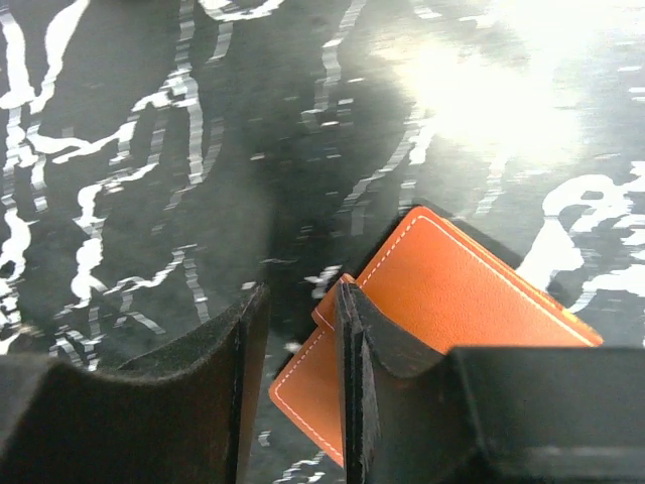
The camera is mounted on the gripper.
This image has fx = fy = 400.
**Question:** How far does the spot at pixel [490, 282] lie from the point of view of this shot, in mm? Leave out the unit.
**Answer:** 140

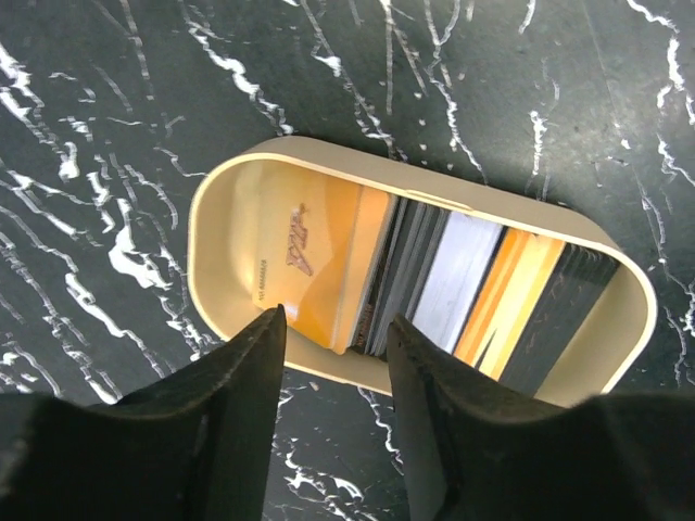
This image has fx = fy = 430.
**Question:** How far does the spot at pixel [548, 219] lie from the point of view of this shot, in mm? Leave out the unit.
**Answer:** 161

